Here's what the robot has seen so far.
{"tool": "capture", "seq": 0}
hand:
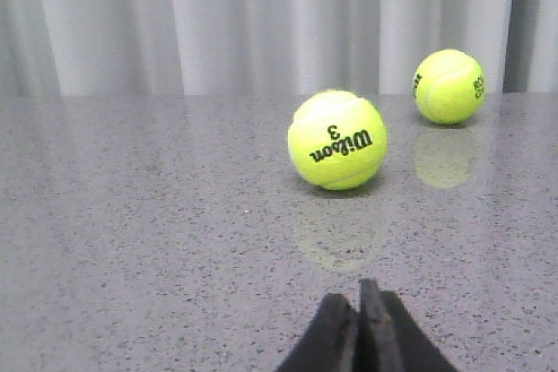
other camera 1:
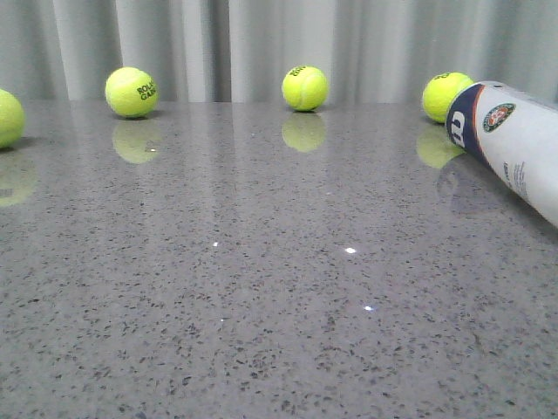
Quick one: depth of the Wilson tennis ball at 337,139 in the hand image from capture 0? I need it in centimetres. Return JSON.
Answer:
{"answer_cm": 35.9}
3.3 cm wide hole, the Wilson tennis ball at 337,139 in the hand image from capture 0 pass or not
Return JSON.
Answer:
{"answer": false}
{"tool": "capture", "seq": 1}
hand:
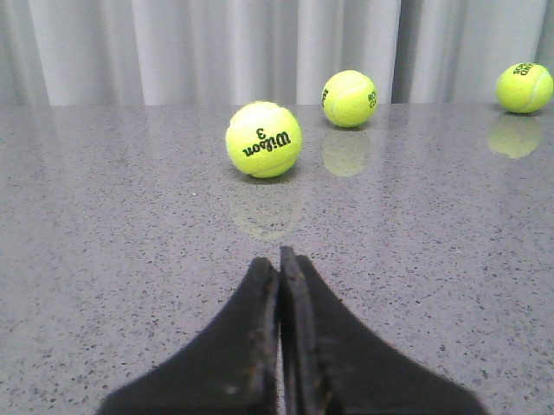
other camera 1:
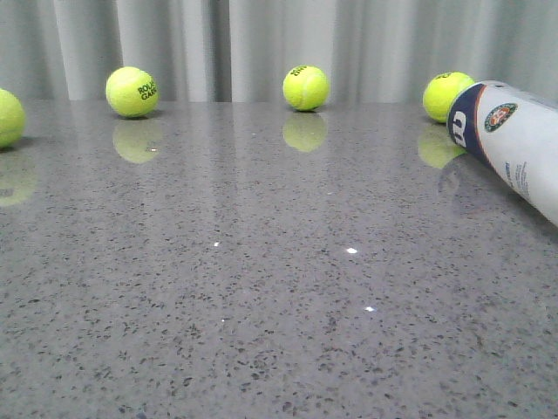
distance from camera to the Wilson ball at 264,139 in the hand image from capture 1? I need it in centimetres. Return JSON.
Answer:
{"answer_cm": 35.8}
